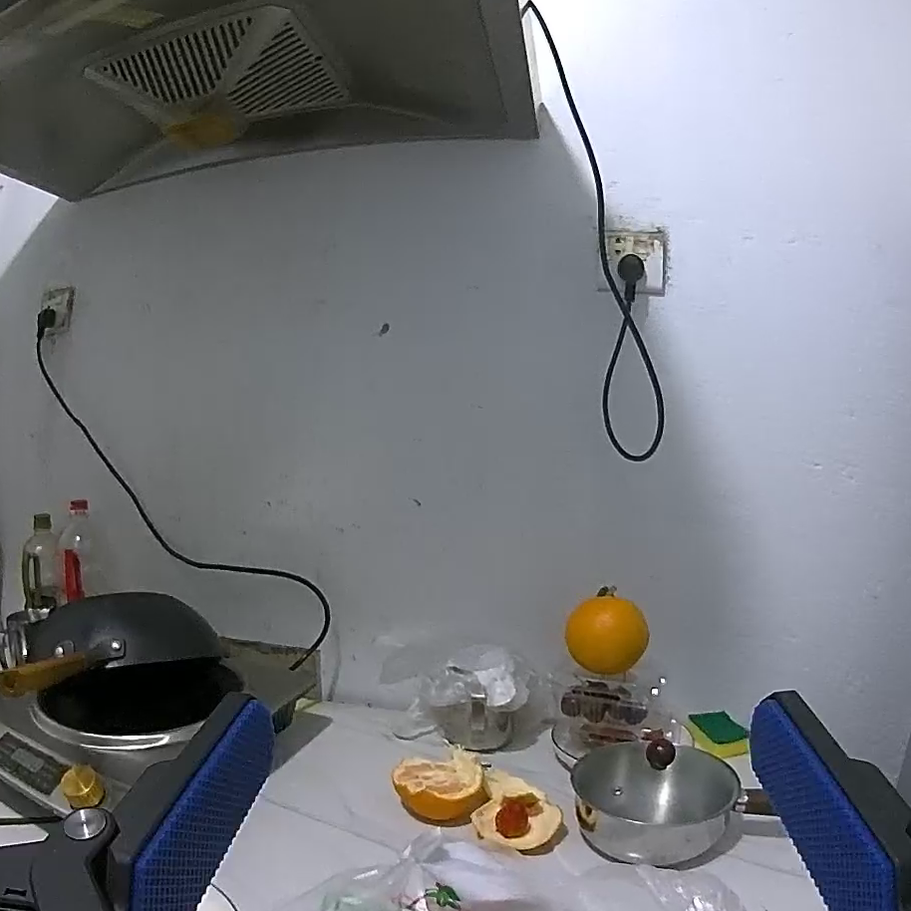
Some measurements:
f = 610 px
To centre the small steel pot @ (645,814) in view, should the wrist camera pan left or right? right
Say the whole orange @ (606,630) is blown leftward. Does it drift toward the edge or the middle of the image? the middle
